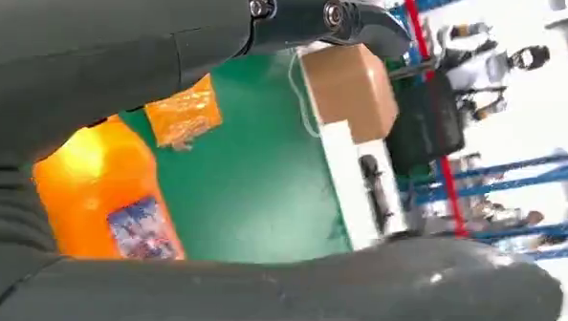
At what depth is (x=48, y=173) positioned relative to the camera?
275 millimetres

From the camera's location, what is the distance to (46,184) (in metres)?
0.274

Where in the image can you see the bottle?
(110, 195)

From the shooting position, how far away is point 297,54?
0.807m

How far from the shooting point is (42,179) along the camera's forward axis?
27.5 cm
